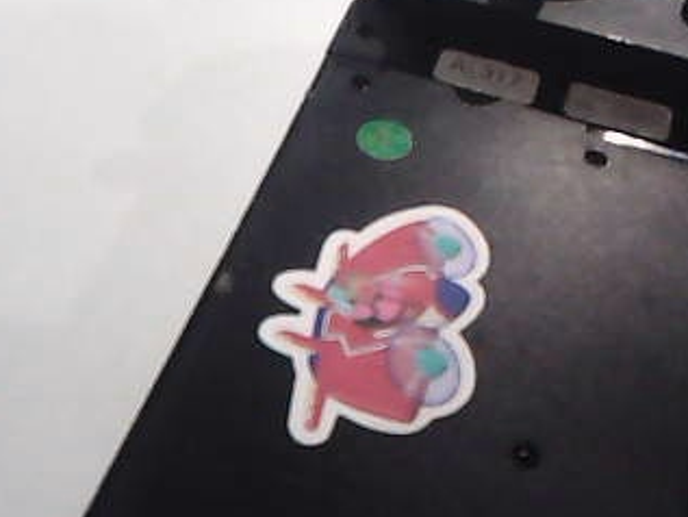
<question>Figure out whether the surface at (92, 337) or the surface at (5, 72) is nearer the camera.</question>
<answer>surface at (92, 337)</answer>
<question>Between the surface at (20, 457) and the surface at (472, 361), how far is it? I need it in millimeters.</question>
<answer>74</answer>
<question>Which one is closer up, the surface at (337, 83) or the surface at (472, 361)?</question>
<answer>surface at (472, 361)</answer>
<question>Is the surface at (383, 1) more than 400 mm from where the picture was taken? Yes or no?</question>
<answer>no</answer>
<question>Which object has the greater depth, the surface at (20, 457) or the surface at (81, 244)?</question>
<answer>surface at (81, 244)</answer>
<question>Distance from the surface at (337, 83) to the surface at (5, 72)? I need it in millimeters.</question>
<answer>71</answer>
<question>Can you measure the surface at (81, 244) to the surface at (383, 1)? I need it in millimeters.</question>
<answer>77</answer>
